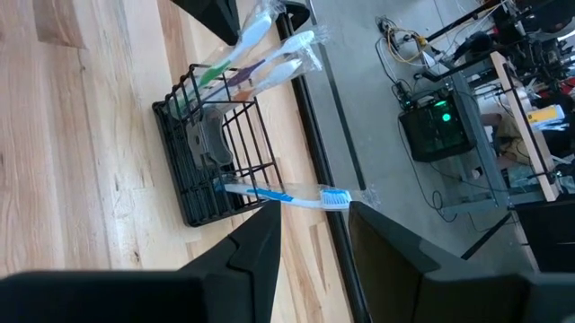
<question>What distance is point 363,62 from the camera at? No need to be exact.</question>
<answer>approx. 2.66 meters</answer>
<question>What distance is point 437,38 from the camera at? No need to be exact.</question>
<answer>approx. 3.50 meters</answer>
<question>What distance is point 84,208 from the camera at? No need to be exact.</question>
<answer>approx. 0.28 meters</answer>
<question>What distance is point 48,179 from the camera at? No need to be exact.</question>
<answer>approx. 0.27 meters</answer>
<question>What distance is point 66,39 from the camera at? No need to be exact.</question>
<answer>approx. 0.31 meters</answer>
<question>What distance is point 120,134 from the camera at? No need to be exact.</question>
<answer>approx. 0.32 meters</answer>
